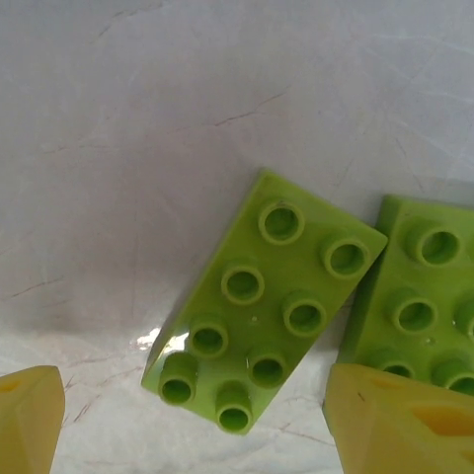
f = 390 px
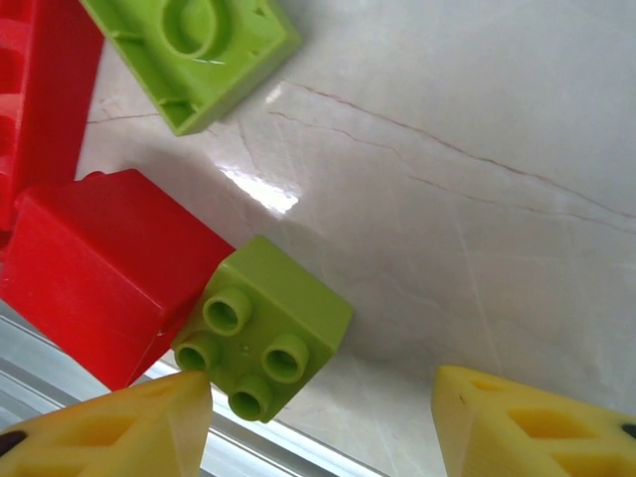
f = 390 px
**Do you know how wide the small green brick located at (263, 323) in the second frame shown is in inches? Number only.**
1.2

